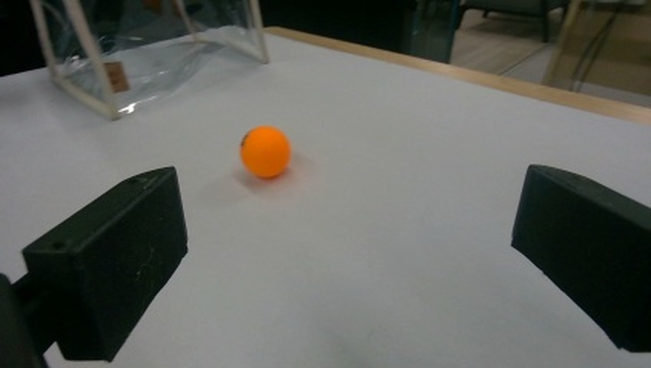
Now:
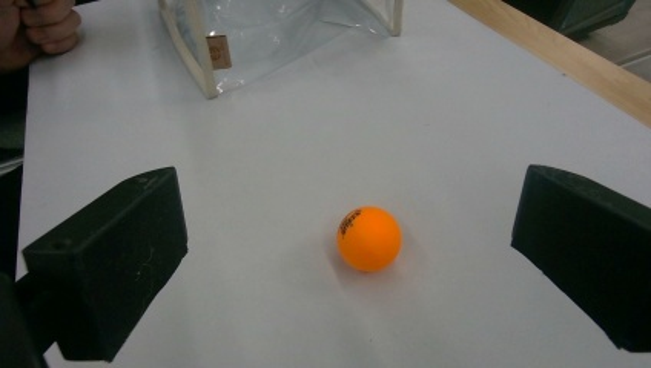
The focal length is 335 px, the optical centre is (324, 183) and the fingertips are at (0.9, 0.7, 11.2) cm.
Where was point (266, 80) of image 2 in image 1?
[163, 102]
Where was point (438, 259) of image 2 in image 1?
[325, 164]
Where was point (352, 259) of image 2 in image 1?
[253, 167]
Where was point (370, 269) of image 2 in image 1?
[270, 173]
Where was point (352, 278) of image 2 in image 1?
[260, 187]
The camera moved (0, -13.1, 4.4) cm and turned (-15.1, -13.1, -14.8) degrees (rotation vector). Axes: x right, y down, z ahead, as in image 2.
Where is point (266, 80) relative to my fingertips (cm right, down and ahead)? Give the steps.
Same point in image 1: (163, 102)
Lens distortion: small
With the camera's turn undone = (163, 102) rotated by (15.1, 13.1, 14.8) degrees = (274, -21)
Disparity in y = -21 - 80 = -101 px
Pixels from centre = -21 - 183 = -204 px
Depth = (focal length · move down - pixels from centre · move ahead) / disparity = (335 · (-13.1) - (-204) · 4.4) / (-101) = (-4388.5 - (-897.6)) / (-101) = -3490.9 / (-101) = 34.6 cm
Right of the camera = (x - centre x) · depth / focal length = (266 - 324) · 34.6 / 335 = -6.0 cm
Down from the camera = (y - centre y) · depth / focal length = (80 - 183) · 34.6 / 335 = -10.6 cm
Offset = (right, down, depth) - fingertips = (-6.0, -10.6, 34.6) - (0.9, 0.7, 11.2) = (-6.9, -11.3, 23.4) cm
Would the fingertips close on that exact spot? no
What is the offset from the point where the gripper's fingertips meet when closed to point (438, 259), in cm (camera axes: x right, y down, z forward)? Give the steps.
Same point in image 1: (325, 164)
Lens distortion: small
With the camera's turn undone = (325, 164) rotated by (15.1, 13.1, 14.8) degrees = (422, 82)
Disparity in y = 82 - 259 = -177 px
Pixels from centre = 82 - 183 = -101 px
Depth = (focal length · move down - pixels from centre · move ahead) / disparity = (335 · (-13.1) - (-101) · 4.4) / (-177) = (-4388.5 - (-444.4)) / (-177) = -3944.1 / (-177) = 22.3 cm
Right of the camera = (x - centre x) · depth / focal length = (438 - 324) · 22.3 / 335 = 7.6 cm
Down from the camera = (y - centre y) · depth / focal length = (259 - 183) · 22.3 / 335 = 5.1 cm
Offset = (right, down, depth) - fingertips = (7.6, 5.1, 22.3) - (0.9, 0.7, 11.2) = (6.7, 4.4, 11.1) cm
Would the fingertips close on that exact spot? no
